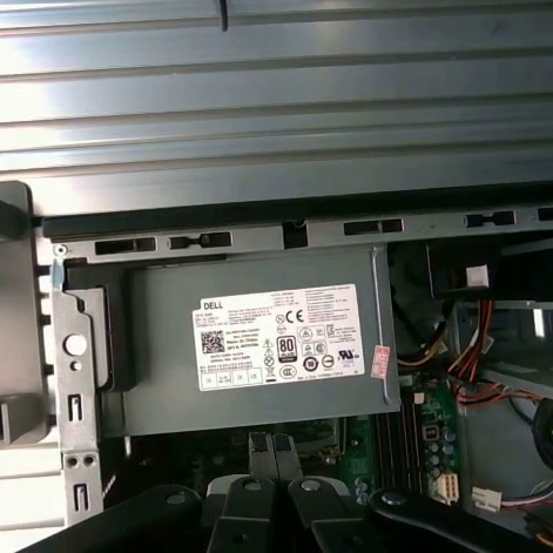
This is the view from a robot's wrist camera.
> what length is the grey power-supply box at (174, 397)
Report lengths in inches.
4.7 inches.
